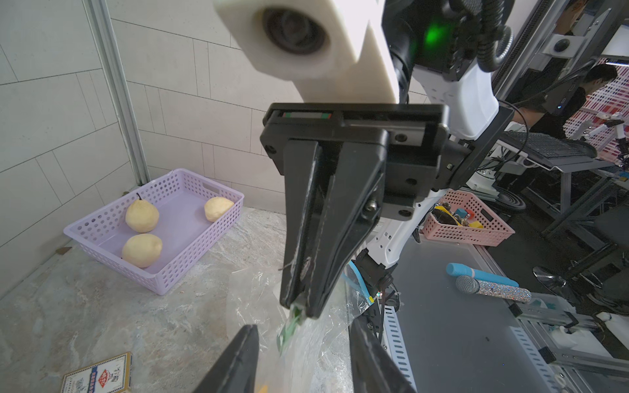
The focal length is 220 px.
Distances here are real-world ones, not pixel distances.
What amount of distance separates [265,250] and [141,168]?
0.51 metres

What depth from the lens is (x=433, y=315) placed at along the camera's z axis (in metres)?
0.59

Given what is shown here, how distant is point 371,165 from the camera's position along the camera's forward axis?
10.8 centimetres

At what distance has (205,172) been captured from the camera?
75.8 cm

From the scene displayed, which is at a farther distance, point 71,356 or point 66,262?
point 66,262

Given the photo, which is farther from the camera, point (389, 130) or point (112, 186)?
point (112, 186)

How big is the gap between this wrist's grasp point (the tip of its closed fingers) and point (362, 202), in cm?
6.0

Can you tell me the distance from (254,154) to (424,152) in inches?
25.62

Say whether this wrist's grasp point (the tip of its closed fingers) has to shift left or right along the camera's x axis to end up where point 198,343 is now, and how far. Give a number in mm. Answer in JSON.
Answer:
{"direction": "left", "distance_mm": 213}

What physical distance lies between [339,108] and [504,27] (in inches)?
5.71

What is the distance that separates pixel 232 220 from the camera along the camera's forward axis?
26.46 inches

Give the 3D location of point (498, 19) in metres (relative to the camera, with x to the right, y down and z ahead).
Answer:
(0.136, -0.123, 0.155)

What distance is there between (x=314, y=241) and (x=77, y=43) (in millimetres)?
743

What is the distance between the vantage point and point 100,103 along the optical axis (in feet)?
1.89

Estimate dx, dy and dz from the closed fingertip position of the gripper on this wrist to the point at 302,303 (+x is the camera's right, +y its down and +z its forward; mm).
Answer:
(-2, -3, 19)

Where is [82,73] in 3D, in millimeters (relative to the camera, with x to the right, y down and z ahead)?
(-532, -296, 521)

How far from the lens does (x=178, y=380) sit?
0.39 meters

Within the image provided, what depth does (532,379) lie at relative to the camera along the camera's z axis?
51.7 centimetres

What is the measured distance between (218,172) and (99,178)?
1.025ft

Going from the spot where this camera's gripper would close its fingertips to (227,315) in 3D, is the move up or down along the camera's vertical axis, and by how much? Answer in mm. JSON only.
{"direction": "down", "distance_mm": 177}

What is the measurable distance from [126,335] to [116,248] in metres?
0.23

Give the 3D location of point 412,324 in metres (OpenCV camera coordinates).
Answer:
(0.273, 0.284, 0.559)

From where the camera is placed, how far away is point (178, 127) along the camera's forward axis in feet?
2.23

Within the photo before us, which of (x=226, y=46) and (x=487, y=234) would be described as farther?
(x=487, y=234)

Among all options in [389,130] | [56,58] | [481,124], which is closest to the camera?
[389,130]

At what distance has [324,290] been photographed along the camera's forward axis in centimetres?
11.3

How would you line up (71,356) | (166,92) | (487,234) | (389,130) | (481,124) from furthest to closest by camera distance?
(487,234) > (166,92) > (71,356) > (481,124) > (389,130)
